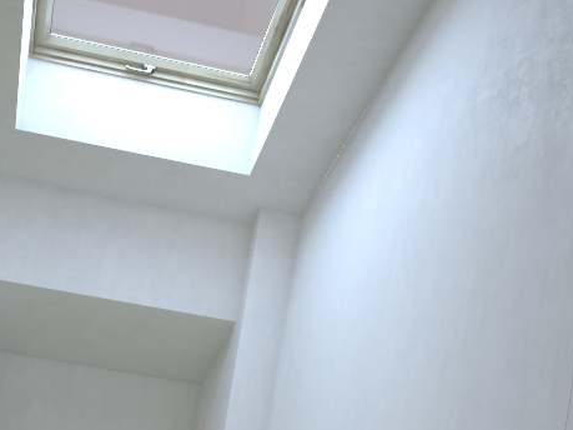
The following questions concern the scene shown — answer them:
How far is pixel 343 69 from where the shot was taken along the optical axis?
14.3 ft

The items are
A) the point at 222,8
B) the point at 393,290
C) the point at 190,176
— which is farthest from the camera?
the point at 190,176

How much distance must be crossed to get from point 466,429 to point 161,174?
2.52 metres

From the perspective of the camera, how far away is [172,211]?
5.34 metres

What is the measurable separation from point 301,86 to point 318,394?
1.22 metres

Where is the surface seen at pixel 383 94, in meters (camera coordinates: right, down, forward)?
(0.37, -0.46, 4.35)

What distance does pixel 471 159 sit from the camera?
3.30 meters

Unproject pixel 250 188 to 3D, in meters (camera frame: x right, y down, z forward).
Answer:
(-0.17, -0.12, 5.14)

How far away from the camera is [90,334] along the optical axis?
18.4ft

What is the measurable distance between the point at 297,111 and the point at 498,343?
1982mm

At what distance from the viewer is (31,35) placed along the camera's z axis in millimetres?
4765

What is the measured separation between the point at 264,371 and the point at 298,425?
2.02 ft

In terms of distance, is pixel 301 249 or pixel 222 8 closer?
pixel 222 8

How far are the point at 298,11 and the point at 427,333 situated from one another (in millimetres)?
1703

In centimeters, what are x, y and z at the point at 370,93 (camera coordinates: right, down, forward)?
(33, -47, 447)

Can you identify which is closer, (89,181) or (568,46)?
(568,46)

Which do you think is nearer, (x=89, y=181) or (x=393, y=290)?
(x=393, y=290)

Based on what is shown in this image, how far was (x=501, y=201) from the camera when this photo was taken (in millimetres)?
3014

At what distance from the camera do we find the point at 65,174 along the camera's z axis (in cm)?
514

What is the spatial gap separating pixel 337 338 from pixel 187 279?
4.07 feet

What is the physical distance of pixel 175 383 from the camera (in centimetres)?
608

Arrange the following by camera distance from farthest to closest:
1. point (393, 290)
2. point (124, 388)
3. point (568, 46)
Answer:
point (124, 388) > point (393, 290) > point (568, 46)

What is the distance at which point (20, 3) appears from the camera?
4.14 meters
